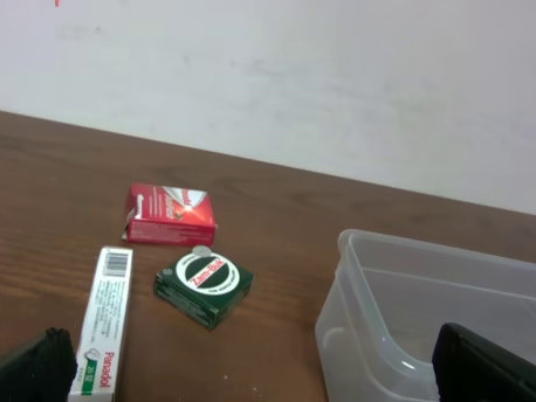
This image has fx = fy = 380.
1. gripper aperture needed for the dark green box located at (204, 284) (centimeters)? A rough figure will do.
Approximately 6 centimeters
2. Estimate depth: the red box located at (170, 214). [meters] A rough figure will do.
Approximately 0.38 meters
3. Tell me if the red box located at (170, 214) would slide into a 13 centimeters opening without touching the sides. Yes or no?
Yes
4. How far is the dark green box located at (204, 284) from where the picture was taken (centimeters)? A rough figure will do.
Approximately 32 centimeters
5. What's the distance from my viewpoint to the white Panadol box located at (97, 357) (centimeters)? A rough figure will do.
Approximately 21 centimeters
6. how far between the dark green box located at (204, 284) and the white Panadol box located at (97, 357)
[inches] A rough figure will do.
Approximately 5 inches
